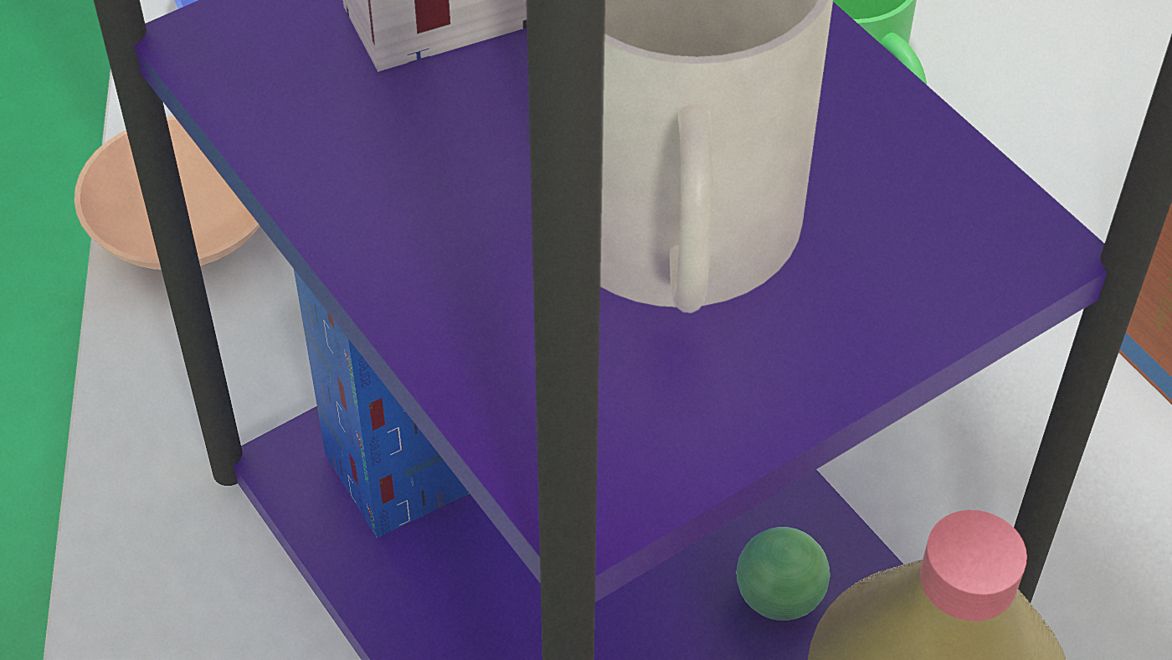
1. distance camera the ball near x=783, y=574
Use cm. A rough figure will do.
Maybe 90 centimeters.
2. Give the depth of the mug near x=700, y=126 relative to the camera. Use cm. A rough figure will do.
Roughly 59 centimeters.
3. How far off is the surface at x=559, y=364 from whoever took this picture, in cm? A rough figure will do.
About 51 centimeters.
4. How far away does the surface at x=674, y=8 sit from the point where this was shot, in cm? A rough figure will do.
Maybe 69 centimeters.
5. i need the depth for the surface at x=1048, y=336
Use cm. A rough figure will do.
Depth: 105 centimeters.
